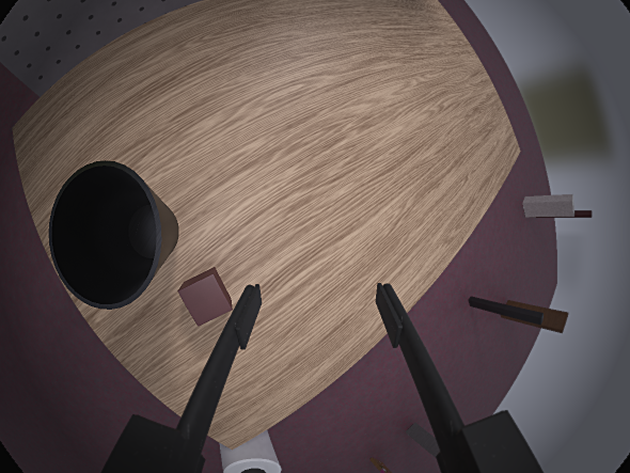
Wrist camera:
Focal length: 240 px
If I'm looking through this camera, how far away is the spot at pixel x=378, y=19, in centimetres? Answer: About 29.1 centimetres.
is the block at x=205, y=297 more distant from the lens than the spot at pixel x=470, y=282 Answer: Nope.
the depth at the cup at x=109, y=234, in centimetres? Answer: About 14.9 centimetres.
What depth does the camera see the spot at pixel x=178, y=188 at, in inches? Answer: About 8.1 inches.
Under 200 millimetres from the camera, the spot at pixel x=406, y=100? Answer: Nope.
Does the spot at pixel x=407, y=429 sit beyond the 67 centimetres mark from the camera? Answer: Yep.
